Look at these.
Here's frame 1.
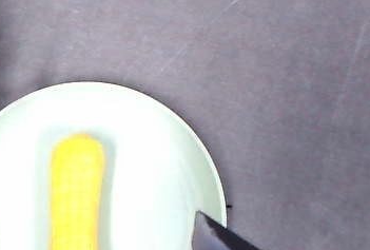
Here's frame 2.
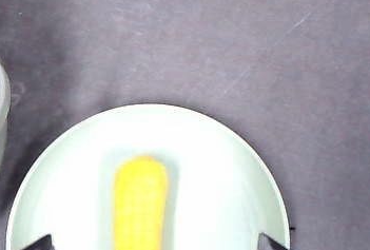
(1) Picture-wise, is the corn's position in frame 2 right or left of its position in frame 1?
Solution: right
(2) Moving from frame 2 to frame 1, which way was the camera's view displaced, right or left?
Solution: right
